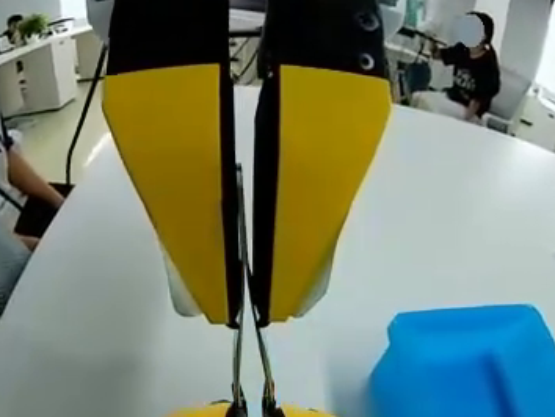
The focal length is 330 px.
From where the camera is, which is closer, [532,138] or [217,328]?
[217,328]

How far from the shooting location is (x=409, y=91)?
7.036 ft

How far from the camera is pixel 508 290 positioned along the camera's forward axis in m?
0.250

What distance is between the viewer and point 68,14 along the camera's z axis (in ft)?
10.745

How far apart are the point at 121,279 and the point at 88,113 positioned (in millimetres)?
2892

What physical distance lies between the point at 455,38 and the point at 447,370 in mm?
2103

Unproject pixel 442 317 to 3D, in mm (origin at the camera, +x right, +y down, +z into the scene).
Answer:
(90, 55, 155)

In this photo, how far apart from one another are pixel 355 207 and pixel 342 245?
62mm

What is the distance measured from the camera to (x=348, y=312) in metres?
0.215

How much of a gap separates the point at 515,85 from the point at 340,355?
7.614ft

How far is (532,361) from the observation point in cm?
15.2

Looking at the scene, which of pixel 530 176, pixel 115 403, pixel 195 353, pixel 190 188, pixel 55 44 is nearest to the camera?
pixel 190 188

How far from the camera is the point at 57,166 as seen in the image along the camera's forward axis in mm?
1745

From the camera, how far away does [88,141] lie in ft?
6.686

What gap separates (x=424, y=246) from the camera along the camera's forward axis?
0.931 feet

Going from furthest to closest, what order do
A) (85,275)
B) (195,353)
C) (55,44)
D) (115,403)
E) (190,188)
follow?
(55,44) → (85,275) → (195,353) → (115,403) → (190,188)

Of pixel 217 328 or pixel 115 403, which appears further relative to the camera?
pixel 217 328

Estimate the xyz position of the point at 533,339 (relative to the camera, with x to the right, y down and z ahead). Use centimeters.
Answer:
(17.1, 7.7, 15.7)

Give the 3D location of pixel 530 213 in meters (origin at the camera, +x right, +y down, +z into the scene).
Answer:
(0.366, -0.008, 0.378)

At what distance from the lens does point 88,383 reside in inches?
5.85

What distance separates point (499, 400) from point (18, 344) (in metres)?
0.330

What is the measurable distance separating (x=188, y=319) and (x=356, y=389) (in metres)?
0.113
